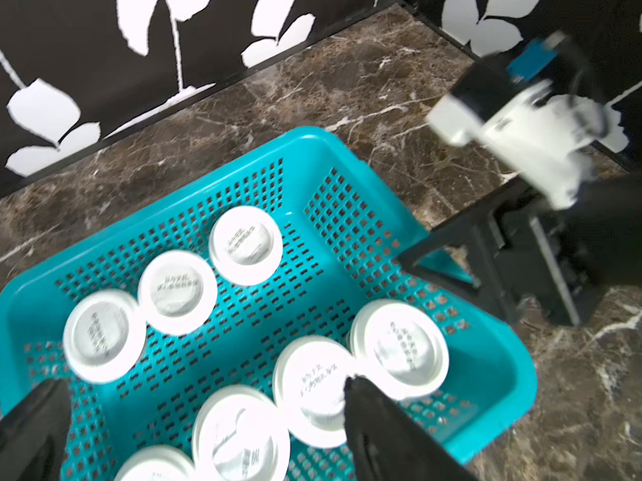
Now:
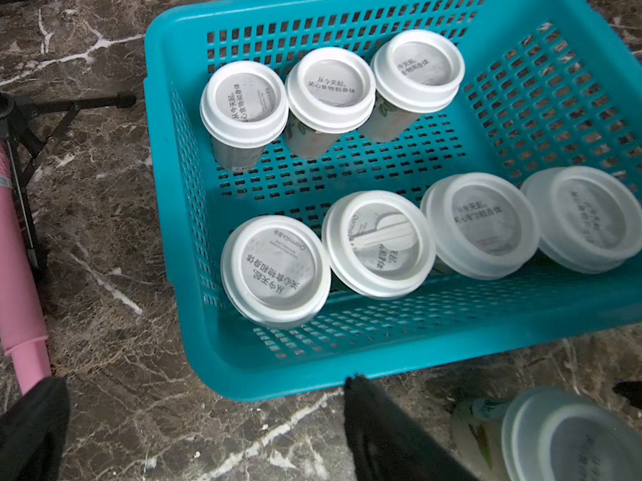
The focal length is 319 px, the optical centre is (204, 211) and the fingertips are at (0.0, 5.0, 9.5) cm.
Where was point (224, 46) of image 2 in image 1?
[75, 280]
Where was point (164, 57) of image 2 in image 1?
[15, 328]
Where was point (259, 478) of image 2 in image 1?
out of view
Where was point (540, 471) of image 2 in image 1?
out of view
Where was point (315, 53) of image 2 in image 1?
[153, 261]
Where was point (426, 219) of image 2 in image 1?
[275, 404]
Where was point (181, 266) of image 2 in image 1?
out of view
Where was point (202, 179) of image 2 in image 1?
[96, 392]
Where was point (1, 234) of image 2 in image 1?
out of view
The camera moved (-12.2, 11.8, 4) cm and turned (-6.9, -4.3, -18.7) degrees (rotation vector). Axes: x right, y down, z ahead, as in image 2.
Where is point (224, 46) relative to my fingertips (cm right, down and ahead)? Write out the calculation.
Same point in image 1: (75, 280)
Lens distortion: small, but non-square pixels can throw off triangulation
Estimated depth ≈ 27.1 cm
Right of the camera ≈ 1.7 cm
Down from the camera ≈ -13.1 cm
Offset = (right, down, depth) - fingertips = (1.7, -13.1, 27.1) - (0.0, 5.0, 9.5) = (1.7, -18.1, 17.6) cm
Between the fingers? no
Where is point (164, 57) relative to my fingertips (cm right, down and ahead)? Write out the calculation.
Same point in image 1: (15, 328)
Lens distortion: small, but non-square pixels can throw off triangulation
Estimated depth ≈ 24.2 cm
Right of the camera ≈ -3.0 cm
Down from the camera ≈ -10.9 cm
Offset = (right, down, depth) - fingertips = (-3.0, -10.9, 24.2) - (0.0, 5.0, 9.5) = (-3.0, -15.9, 14.7) cm
Between the fingers? no
